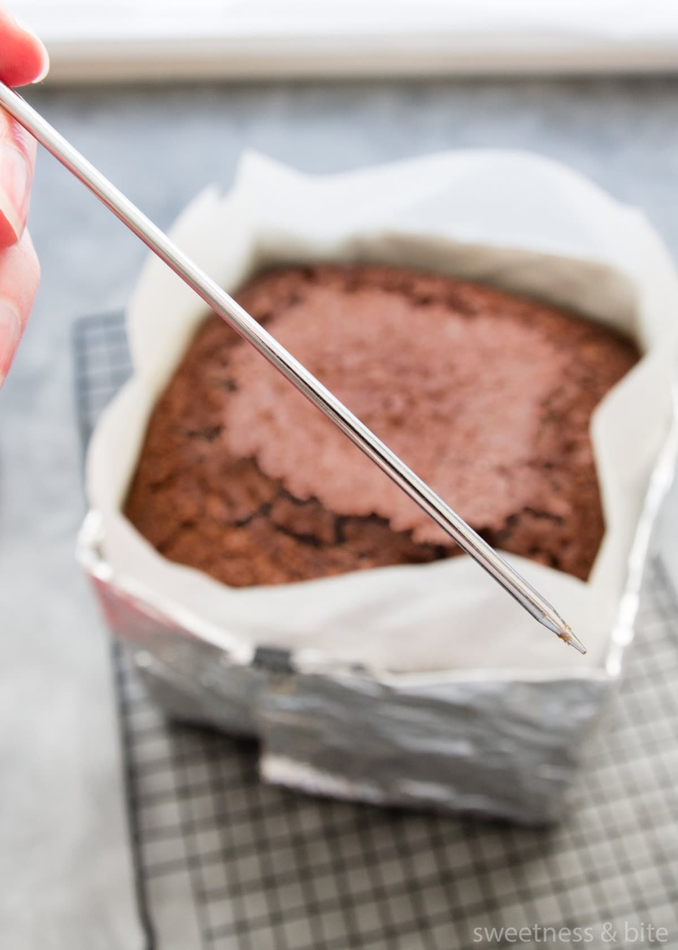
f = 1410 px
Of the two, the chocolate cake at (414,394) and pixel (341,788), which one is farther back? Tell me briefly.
Pixel (341,788) is more distant.

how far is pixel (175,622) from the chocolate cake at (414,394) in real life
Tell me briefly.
approx 11.9cm

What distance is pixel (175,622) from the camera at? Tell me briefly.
I'd say 49.3cm.

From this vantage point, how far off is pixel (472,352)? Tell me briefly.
Pixel (472,352) sits about 52.4cm away.

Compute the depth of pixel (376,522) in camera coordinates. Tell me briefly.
49.6cm.

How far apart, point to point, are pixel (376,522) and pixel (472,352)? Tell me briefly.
~7.7cm

